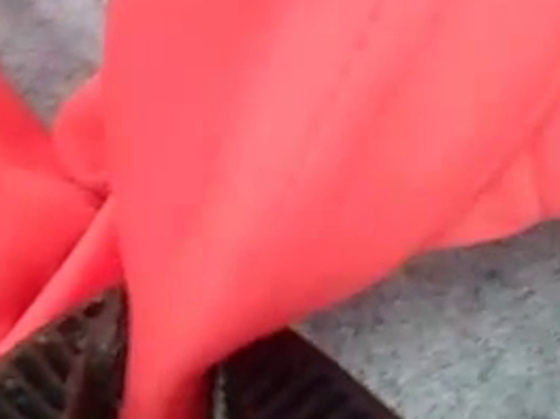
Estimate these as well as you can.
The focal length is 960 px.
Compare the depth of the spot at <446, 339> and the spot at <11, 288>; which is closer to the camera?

spot at <11, 288>

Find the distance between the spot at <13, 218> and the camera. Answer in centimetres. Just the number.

14

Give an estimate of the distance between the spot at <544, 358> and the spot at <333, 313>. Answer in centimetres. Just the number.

4

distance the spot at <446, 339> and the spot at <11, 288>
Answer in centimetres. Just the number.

8

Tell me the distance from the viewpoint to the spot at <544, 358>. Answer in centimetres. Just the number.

19

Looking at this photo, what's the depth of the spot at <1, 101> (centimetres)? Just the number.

15

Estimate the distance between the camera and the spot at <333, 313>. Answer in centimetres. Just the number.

18

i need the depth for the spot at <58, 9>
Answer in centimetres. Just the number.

16

